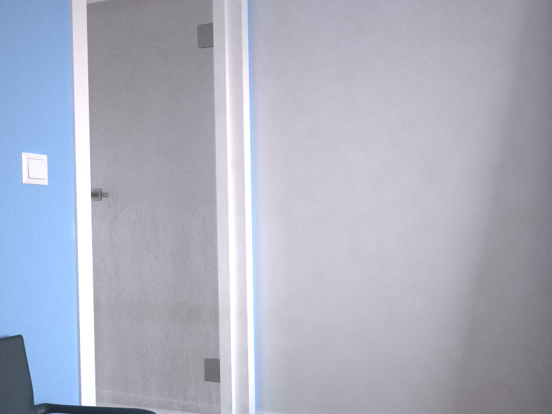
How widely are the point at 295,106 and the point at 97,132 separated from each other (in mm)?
999

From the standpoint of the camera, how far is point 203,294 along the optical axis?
256cm

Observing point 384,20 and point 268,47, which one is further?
point 268,47

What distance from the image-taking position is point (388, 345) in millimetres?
2301

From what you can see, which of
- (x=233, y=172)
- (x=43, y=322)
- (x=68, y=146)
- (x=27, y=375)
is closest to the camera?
(x=27, y=375)

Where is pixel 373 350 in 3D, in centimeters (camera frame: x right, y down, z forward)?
(41, 60, 233)

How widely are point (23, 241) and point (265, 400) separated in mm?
1461

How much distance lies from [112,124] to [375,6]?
4.37ft

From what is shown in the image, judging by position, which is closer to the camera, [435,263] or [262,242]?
[435,263]

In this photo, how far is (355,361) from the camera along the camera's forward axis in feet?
7.74

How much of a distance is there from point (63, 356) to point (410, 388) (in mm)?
1366

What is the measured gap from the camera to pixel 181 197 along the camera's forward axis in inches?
103

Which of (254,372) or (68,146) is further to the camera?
(254,372)

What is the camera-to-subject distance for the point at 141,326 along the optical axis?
8.81 ft

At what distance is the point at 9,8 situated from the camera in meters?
1.47

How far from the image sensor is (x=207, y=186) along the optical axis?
2566 mm

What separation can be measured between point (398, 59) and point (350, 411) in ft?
4.85

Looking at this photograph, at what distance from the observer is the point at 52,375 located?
153 centimetres

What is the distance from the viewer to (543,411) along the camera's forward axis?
204 cm

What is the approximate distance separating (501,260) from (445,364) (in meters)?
0.47

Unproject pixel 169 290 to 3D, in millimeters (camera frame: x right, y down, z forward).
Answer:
(-492, 386, 2630)

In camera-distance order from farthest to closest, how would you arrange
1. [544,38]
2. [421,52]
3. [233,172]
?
[233,172] > [421,52] > [544,38]

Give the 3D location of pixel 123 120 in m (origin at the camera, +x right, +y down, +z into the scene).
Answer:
(-0.73, -0.41, 2.74)
